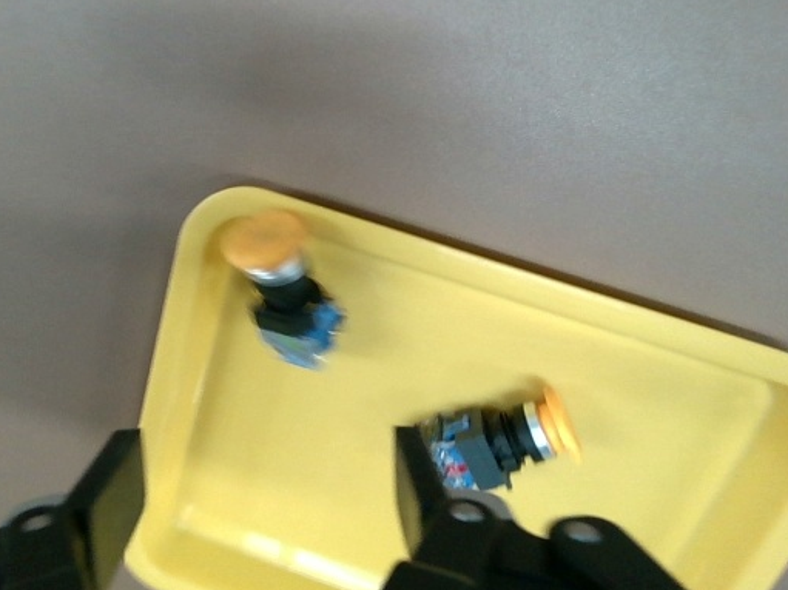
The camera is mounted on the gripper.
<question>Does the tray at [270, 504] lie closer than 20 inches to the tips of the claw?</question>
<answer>Yep.</answer>
